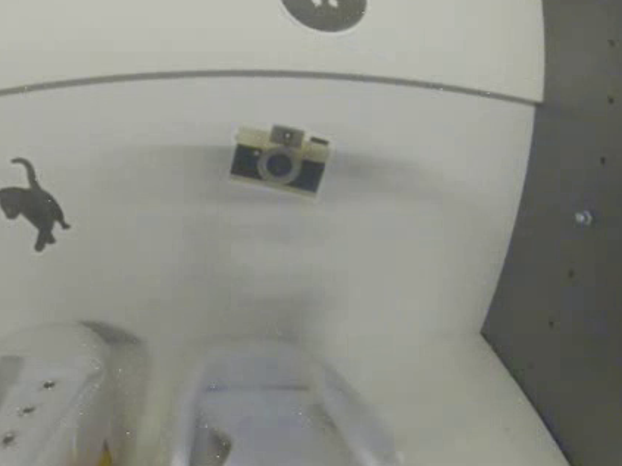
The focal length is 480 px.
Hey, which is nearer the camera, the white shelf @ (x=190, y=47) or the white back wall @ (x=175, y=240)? the white shelf
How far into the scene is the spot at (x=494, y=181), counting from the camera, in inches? 9.7 inches
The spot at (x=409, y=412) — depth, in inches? 8.7 inches
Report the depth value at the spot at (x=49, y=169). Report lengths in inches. 7.8 inches
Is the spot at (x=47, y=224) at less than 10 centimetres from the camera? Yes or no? no
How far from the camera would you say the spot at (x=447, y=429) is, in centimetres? 21.0 centimetres
